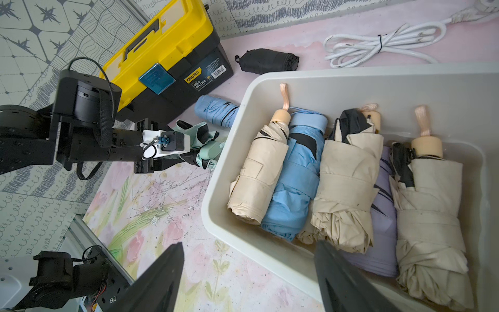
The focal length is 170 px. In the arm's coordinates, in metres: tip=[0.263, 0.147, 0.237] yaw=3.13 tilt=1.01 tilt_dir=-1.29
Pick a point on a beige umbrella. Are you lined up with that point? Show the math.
Beige umbrella: at (253, 185)
Spot straight below the gripper: (302, 252)
Error right in the picture: about -0.036 m
Error up in the picture: about 0.068 m
Picture right, in the arm's axes = (cos(yaw), sin(yaw)) = (cos(3.13), sin(3.13)) = (-1.000, 0.012)
Picture up, in the arm's axes = (-sin(yaw), cos(yaw)) = (-0.012, -1.000)
Move = error right * picture right + error up * picture up = -0.036 * (-1.000, 0.012) + 0.068 * (-0.012, -1.000) = (0.035, -0.068) m
Target = tip + move = (0.263, 0.147) + (0.035, -0.068) = (0.298, 0.079) m
Length of the move = sqrt(0.035^2 + (-0.068)^2) = 0.076 m
Lined up (within 0.02 m)? 0.076 >= 0.02, so no
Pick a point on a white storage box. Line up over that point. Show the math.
White storage box: at (371, 83)
Spot straight below the gripper: (302, 252)
Error right in the picture: about 0.110 m
Error up in the picture: about 0.153 m
Picture right, in the arm's axes = (cos(yaw), sin(yaw)) = (cos(3.13), sin(3.13)) = (-1.000, 0.012)
Picture up, in the arm's axes = (-sin(yaw), cos(yaw)) = (-0.012, -1.000)
Move = error right * picture right + error up * picture up = 0.110 * (-1.000, 0.012) + 0.153 * (-0.012, -1.000) = (-0.112, -0.152) m
Target = tip + move = (0.263, 0.147) + (-0.112, -0.152) = (0.151, -0.005) m
Length of the move = sqrt((-0.112)^2 + (-0.152)^2) = 0.189 m
Already lined up (within 0.02 m)? 0.189 >= 0.02, so no
